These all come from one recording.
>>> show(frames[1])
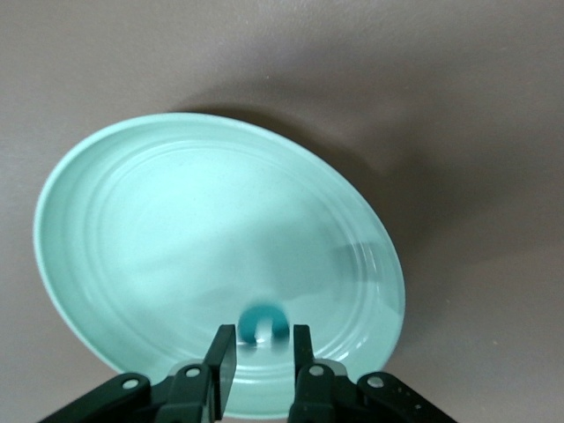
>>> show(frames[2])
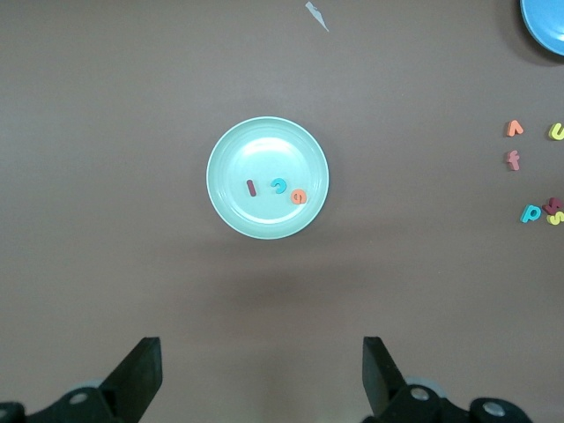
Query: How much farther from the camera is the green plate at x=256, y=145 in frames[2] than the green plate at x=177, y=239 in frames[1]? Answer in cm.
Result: 37.2 cm
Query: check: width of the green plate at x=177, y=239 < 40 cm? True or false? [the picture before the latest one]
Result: true
